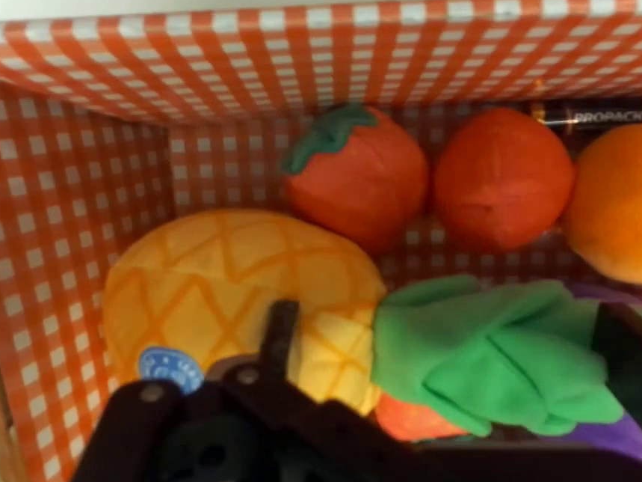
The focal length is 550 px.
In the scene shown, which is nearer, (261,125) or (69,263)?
(69,263)

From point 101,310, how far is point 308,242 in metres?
0.08

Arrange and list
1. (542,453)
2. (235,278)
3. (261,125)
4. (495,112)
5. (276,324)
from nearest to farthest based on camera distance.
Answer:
(542,453), (276,324), (235,278), (495,112), (261,125)

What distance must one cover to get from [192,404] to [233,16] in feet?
0.28

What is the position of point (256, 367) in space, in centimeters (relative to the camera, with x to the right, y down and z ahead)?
(-1.4, 2.7, 11.8)

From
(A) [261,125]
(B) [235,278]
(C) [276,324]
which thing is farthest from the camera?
(A) [261,125]

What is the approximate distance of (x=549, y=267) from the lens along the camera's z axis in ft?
0.76

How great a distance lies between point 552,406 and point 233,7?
18.3cm

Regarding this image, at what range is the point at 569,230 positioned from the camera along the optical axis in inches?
7.94

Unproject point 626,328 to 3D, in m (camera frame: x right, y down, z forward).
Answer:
(0.078, 0.022, 0.137)

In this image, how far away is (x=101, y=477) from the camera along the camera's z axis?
87 millimetres

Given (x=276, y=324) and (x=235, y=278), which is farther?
(x=235, y=278)

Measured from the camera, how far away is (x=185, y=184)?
230 mm

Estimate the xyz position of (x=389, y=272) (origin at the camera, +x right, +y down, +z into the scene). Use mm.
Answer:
(30, 13, 235)

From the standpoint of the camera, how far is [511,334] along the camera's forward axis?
15.5 centimetres

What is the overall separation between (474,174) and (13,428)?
15.8cm

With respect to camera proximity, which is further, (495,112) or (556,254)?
(556,254)

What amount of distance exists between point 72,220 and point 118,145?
0.118ft

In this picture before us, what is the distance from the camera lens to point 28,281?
0.531 ft

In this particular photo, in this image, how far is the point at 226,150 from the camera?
0.747 feet

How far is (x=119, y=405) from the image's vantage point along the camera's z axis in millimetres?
105

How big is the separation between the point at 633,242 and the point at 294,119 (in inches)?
5.22

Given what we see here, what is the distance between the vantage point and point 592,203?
0.19 m
